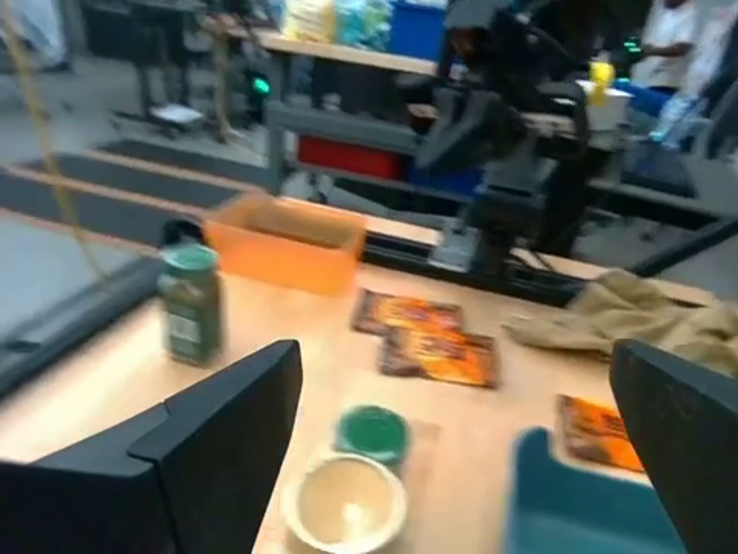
Operator: quick q: the green-lidded jar @ (374, 430) or the green jar @ (189, 285), which is smaller in real life?
Robot: the green-lidded jar
Operator: Toward the green-lidded jar @ (374, 430): must the green jar @ (189, 285) shift left or right in the frame?
Robot: right
Operator: With the camera as the reference point, is the green-lidded jar @ (374, 430) farther or closer than the green jar @ (189, 285)?
Robot: closer
Operator: Picture-wise, does getting the green-lidded jar @ (374, 430) to the green jar @ (189, 285) require moving it down or up?
Robot: up
